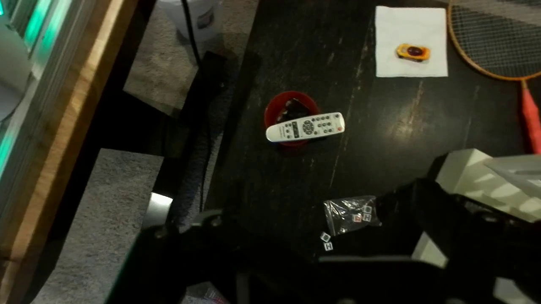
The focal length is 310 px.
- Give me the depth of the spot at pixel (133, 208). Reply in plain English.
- The distance from the camera to the spot at pixel (133, 208) comes out to 110.0 cm.
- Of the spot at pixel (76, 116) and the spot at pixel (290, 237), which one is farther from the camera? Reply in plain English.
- As for the spot at pixel (290, 237) and the spot at pixel (76, 116), the farther away is the spot at pixel (290, 237).
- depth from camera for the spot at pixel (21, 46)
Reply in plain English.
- The range from the camera to the spot at pixel (21, 46) is 34.1 cm.
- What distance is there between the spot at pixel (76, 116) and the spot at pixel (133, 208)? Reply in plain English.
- The distance separating the spot at pixel (76, 116) and the spot at pixel (133, 208) is roughly 78.7 cm.
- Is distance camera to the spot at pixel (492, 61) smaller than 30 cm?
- No
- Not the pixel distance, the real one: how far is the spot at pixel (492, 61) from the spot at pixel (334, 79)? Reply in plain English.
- The estimated distance from the spot at pixel (334, 79) to the spot at pixel (492, 61) is 36.3 cm.
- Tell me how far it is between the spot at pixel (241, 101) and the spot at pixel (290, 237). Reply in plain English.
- The direct distance between the spot at pixel (241, 101) and the spot at pixel (290, 237) works out to 32.7 cm.
